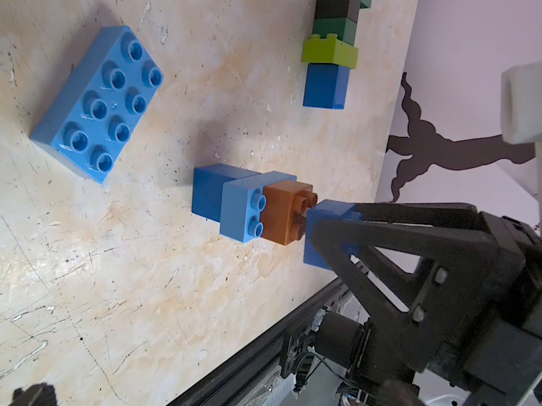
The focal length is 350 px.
Between the brown brick at (287, 211) and the point at (276, 130), the one more in the foreground is the brown brick at (287, 211).
Relative to the camera, the point at (238, 363) sits at a depth of 37 cm.
Judging by eye, the point at (332, 41) is 33 cm from the camera.
